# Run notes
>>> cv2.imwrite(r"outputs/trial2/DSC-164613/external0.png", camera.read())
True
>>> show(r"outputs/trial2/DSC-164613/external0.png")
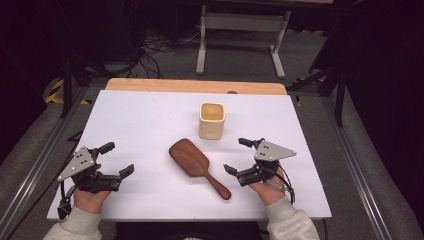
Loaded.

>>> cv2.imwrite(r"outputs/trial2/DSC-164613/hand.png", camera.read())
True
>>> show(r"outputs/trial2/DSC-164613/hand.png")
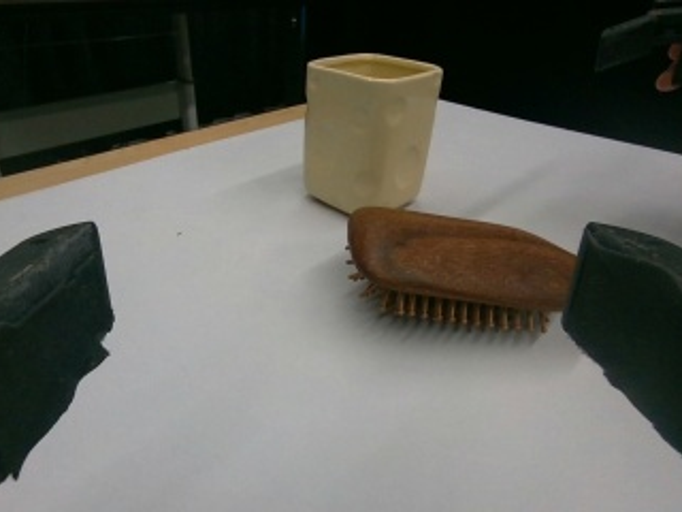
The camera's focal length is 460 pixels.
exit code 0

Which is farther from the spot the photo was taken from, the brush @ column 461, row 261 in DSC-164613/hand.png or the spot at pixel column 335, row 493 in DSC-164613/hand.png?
the brush @ column 461, row 261 in DSC-164613/hand.png

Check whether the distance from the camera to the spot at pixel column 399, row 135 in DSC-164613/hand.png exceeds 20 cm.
yes

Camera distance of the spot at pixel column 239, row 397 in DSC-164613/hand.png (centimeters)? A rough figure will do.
22 cm

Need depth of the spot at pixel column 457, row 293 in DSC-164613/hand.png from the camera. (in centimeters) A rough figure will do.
24 cm

